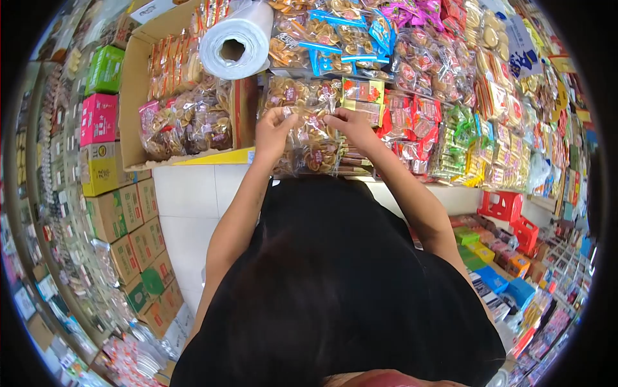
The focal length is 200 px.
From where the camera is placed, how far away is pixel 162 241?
1.446 metres

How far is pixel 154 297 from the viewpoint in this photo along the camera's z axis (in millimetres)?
1234

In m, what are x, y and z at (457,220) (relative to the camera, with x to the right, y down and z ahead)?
(1.412, 0.202, 1.366)

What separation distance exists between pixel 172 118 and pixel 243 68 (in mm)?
340

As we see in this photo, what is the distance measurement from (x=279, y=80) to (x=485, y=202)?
2190 mm

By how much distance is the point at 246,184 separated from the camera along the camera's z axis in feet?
1.107

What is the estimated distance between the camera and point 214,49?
17.0 cm

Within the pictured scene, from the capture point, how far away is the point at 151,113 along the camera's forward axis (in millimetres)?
426

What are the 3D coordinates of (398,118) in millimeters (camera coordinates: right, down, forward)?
(235, -192, 409)

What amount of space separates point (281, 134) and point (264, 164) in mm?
64

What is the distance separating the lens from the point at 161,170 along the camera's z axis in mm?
1332

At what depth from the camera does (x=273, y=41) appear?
30.9cm

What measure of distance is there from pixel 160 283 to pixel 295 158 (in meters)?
1.768

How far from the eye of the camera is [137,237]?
3.645ft

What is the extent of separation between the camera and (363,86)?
0.389m

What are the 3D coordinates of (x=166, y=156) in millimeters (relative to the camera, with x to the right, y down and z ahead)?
(-368, -115, 442)

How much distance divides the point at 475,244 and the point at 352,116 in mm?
1458

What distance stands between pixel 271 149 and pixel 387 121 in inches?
11.56
